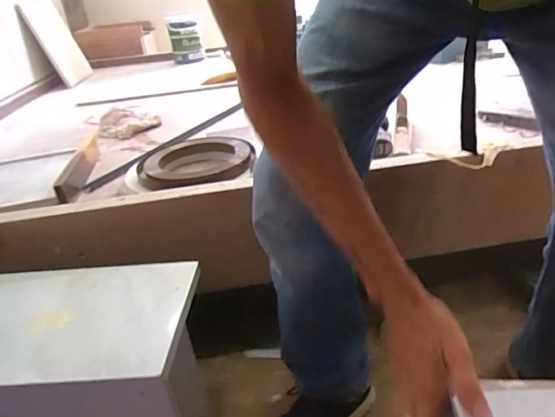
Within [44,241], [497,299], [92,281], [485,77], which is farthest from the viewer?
[485,77]

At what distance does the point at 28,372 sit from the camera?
492 mm

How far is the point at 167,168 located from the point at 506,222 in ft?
2.347

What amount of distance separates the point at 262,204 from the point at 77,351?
0.912ft

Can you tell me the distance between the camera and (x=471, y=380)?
1.213 ft

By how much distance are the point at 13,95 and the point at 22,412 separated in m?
1.770

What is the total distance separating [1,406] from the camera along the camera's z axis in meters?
0.502

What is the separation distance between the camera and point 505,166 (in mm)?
892

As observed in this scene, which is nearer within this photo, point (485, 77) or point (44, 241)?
point (44, 241)

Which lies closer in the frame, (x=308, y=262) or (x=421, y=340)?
(x=421, y=340)

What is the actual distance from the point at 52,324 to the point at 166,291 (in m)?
0.143

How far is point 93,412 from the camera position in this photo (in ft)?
1.830

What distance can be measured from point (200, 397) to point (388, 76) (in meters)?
0.601

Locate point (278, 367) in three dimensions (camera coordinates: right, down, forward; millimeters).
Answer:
(3, 326, 885)

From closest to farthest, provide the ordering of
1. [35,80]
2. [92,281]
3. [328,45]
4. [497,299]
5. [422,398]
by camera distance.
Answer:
[422,398] < [328,45] < [92,281] < [497,299] < [35,80]

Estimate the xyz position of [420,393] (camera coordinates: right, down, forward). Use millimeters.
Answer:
(132, 171, 394)

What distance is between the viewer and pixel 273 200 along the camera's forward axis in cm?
52.7

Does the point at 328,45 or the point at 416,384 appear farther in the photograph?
the point at 328,45

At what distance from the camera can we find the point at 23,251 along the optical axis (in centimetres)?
70.8

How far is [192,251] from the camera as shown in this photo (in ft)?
2.304

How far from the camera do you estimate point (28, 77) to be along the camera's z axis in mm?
2063

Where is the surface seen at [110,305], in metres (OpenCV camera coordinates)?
(-0.223, 0.129, 0.584)

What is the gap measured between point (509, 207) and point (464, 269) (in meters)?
0.166
